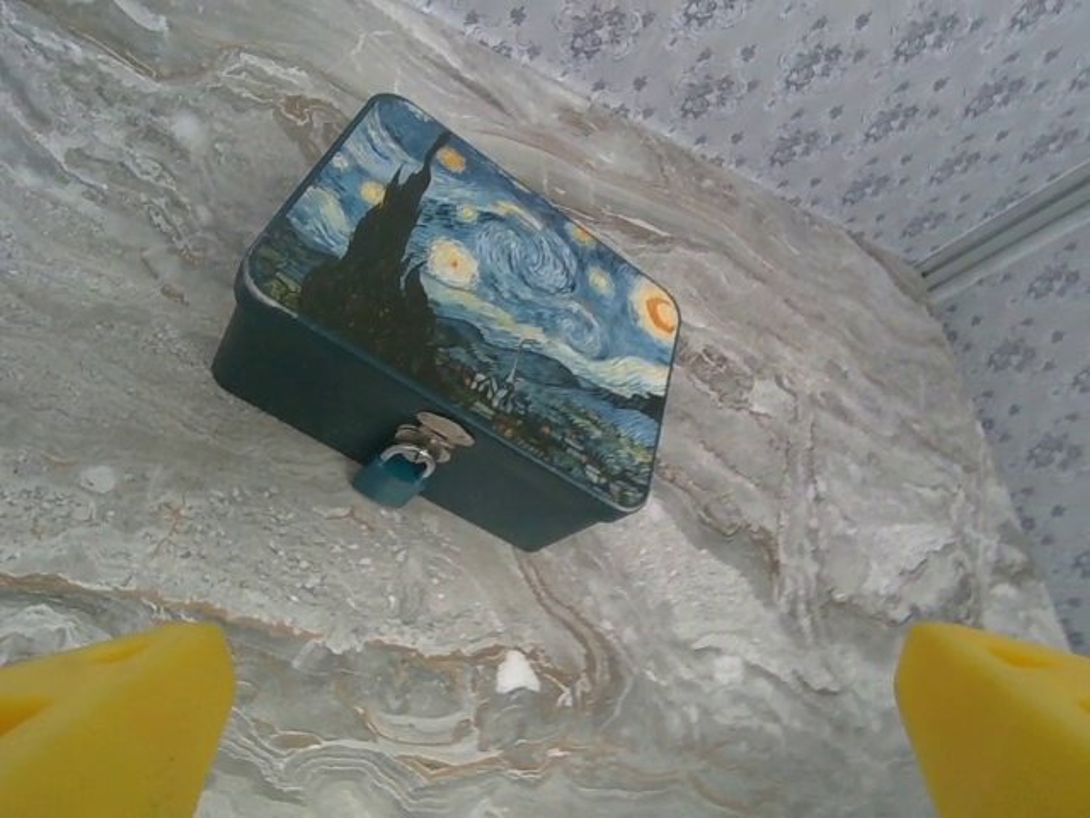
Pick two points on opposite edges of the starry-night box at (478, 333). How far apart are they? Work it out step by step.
Physical size ≈ 17.4 cm
Edges: (271, 220), (660, 432)
Size in the image = √((660 - 271)² + (432 - 220)²) = 443 px
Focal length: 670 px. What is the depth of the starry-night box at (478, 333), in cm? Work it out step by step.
Distance = focal length × physical size / size in the image = 670 × 17.4 / 443 = 26.3 cm
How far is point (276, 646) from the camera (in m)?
0.24
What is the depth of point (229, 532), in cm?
25.0
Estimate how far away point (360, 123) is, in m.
0.27
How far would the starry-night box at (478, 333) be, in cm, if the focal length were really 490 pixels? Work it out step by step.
Distance = focal length × physical size / size in the image = 490 × 17.4 / 443 = 19.2 cm
